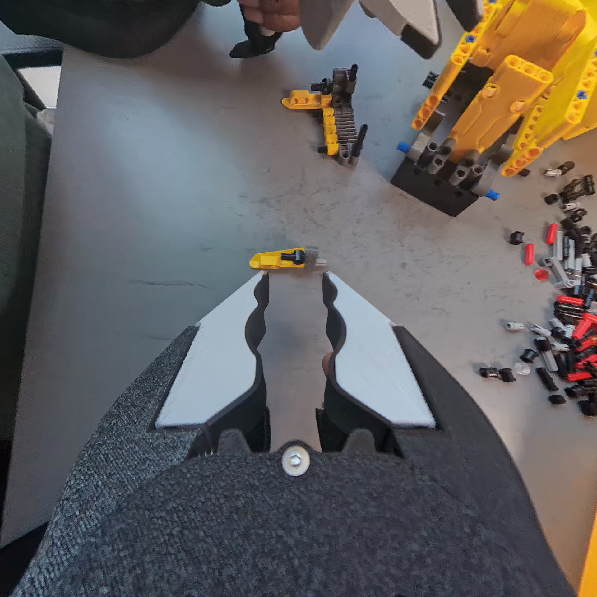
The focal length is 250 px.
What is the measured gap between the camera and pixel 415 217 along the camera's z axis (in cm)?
19.1

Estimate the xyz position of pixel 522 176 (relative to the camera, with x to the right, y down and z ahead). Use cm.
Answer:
(18.0, -9.8, 20.1)

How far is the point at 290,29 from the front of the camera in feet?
0.563

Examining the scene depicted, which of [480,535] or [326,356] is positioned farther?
[326,356]

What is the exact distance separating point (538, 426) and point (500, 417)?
0.026m

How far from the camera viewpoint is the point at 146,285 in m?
0.173

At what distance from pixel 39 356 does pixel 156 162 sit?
15.4cm

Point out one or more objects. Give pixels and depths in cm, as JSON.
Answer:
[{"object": "black block", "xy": [435, 188], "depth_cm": 17.7}, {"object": "grey connector", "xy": [312, 255], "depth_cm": 16.2}, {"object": "sleeve", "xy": [97, 25], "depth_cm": 18.9}]

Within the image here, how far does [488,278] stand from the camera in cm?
18.5

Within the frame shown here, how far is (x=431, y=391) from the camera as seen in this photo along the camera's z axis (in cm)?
7.0

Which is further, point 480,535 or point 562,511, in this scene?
point 562,511

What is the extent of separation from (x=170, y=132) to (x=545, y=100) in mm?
260

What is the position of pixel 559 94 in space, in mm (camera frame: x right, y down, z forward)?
(148, -115, 142)

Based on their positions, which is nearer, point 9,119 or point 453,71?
point 453,71

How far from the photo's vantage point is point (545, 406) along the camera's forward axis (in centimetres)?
17.0

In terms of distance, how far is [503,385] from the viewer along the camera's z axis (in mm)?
172

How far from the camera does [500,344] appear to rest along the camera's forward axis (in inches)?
6.96

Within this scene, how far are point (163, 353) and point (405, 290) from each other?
0.518ft
